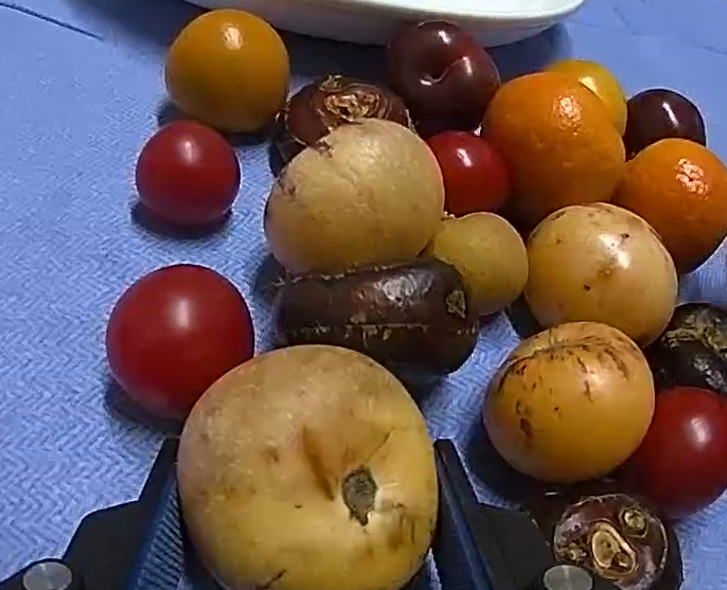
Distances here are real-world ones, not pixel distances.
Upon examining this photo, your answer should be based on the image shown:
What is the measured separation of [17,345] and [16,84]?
0.357ft

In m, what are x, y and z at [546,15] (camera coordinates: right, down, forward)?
(0.073, -0.109, 0.232)

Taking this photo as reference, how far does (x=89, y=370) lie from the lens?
136mm

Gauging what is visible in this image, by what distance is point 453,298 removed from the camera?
0.140 m

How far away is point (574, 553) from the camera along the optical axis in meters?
0.114

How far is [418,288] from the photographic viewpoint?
0.449 feet

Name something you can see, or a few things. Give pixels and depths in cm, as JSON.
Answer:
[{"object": "dark chestnut-like fruit", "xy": [377, 313], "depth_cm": 13.2}, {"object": "red tomato", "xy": [181, 325], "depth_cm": 12.0}, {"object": "big yellow fruit", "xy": [308, 482], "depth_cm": 9.4}]

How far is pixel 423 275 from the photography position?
0.139 meters

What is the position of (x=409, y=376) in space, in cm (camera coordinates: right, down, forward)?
(1.0, 1.8, 14.0)

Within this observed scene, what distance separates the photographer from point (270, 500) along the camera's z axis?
9.2 centimetres

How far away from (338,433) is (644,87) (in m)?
0.284

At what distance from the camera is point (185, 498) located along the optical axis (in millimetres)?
99

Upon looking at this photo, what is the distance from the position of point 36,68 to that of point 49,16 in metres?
0.039

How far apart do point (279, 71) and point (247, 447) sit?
0.130m

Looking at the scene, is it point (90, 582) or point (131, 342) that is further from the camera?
point (131, 342)

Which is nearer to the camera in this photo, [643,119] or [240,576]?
[240,576]

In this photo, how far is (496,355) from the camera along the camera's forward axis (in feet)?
0.548

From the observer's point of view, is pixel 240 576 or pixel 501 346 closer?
pixel 240 576
